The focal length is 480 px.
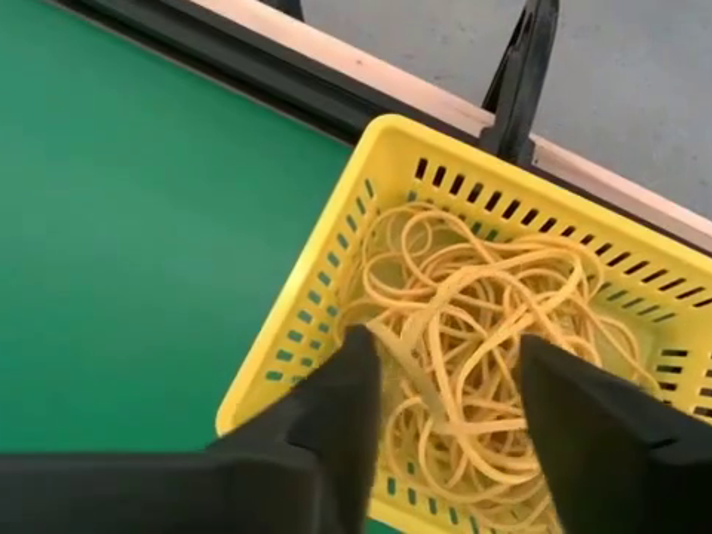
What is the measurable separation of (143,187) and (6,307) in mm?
72

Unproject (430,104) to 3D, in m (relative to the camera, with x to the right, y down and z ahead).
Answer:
(0.034, -0.074, 0.216)

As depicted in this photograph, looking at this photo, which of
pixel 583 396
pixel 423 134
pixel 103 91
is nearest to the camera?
pixel 583 396

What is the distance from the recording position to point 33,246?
0.713 ft

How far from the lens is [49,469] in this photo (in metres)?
0.036

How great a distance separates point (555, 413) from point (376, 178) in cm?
10.5

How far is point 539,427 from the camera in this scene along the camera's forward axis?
0.283 ft

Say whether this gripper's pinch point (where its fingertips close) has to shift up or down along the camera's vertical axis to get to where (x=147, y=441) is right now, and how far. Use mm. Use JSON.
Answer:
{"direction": "down", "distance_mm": 49}

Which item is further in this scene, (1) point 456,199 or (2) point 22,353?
(2) point 22,353

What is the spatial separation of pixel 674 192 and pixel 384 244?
113.3 cm

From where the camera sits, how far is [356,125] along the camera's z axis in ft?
0.707

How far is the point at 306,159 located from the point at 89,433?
0.141 m

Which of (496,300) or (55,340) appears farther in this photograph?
(55,340)

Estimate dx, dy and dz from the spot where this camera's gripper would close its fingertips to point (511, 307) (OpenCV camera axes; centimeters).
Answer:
(3.1, -0.5, 5.5)

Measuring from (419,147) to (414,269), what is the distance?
43 mm

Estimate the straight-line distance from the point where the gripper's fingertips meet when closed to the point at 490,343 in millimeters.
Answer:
51

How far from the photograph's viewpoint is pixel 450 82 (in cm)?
112.3

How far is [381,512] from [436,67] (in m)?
1.154

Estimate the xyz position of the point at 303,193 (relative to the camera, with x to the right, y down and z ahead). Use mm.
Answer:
(-22, -32, 216)

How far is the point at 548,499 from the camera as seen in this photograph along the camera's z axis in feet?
0.492

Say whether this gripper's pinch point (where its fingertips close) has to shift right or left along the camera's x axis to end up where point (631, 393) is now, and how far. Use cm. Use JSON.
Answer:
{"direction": "right", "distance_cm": 2.0}

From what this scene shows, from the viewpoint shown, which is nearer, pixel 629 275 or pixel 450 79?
pixel 629 275

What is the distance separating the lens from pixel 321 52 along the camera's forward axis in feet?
0.756

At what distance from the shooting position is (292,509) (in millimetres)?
44

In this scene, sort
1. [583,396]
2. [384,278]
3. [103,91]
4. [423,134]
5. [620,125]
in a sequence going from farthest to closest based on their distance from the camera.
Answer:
1. [620,125]
2. [103,91]
3. [384,278]
4. [423,134]
5. [583,396]

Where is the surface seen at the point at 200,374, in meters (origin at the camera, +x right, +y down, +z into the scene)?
(-0.061, 0.043, 0.201)

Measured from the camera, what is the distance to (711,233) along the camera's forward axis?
188 mm
